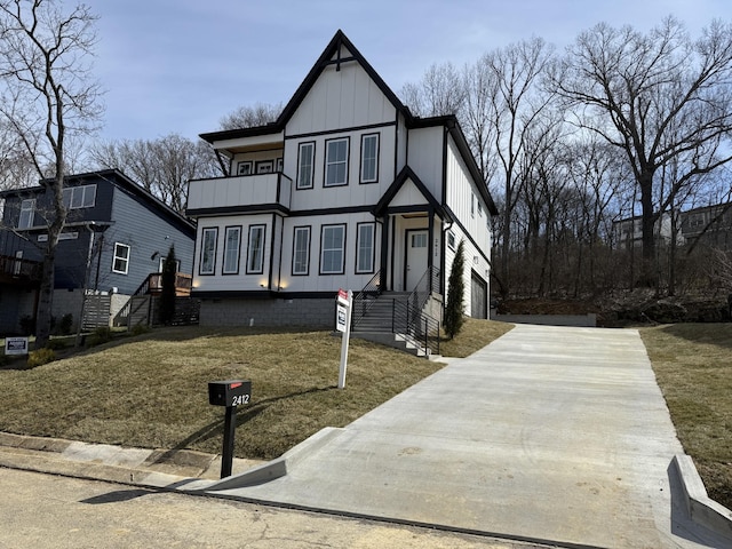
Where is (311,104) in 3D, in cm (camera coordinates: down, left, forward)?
(-656, 210, 2034)

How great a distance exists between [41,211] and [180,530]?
18249mm

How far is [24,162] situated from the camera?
22.6 meters

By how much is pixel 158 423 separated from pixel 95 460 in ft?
3.59

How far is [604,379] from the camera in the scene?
1116cm

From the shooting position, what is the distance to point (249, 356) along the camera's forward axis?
12180mm

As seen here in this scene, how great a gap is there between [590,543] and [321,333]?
1145 cm

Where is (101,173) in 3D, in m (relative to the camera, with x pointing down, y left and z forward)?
(-5.17, 13.51, 26.89)

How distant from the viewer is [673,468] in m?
5.93

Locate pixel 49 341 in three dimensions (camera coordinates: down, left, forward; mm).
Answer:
(2381, 11255, 18750)

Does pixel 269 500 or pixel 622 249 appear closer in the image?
pixel 269 500

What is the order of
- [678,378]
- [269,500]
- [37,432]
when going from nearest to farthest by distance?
[269,500] < [37,432] < [678,378]

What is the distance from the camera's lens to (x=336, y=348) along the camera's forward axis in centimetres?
1323

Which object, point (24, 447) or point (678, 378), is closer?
point (24, 447)

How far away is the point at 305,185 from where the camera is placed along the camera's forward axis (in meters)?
19.9

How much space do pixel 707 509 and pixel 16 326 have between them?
1238 inches

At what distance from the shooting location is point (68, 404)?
9656 millimetres

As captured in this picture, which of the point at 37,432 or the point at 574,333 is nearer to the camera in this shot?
the point at 37,432

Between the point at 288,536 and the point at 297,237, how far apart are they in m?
15.7

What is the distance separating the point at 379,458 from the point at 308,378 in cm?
398

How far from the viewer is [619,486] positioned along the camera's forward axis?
18.1 ft

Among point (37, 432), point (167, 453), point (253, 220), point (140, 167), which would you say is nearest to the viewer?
point (167, 453)

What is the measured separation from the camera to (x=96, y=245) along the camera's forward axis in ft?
69.6
